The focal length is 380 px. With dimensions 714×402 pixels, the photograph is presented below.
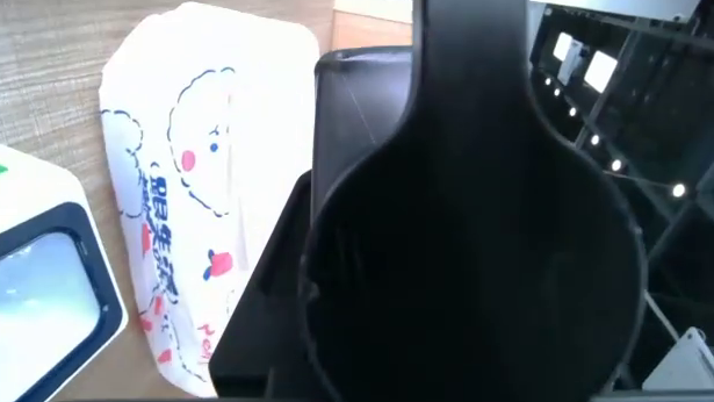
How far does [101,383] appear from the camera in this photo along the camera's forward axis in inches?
12.07

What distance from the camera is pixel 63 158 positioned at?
219 mm

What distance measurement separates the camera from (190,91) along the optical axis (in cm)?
24.4

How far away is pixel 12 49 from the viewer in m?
0.178

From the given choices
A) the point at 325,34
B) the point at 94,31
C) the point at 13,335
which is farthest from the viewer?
the point at 325,34

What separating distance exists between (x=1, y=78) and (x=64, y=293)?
10.7 cm

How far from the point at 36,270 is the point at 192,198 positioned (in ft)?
0.347

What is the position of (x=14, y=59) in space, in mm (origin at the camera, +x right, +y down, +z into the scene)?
(-166, -68, 180)

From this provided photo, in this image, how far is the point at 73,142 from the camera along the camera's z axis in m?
0.223

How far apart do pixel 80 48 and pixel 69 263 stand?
0.125 meters

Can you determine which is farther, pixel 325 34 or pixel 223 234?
pixel 325 34

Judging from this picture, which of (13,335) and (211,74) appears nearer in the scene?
(13,335)

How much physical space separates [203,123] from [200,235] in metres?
0.077

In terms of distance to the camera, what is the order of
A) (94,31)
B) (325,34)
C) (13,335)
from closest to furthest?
(13,335) → (94,31) → (325,34)

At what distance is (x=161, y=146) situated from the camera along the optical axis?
25.6 cm

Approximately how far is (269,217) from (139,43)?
0.492 feet

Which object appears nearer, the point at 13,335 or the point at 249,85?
the point at 13,335

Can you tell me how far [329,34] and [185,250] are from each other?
528 mm

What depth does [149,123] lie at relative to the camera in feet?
0.829

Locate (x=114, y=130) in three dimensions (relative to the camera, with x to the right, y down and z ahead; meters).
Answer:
(-0.163, -0.047, 0.250)

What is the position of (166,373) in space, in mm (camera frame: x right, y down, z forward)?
(-193, 175, 379)

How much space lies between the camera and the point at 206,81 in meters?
0.242

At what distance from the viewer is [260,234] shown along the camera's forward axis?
11.49 inches
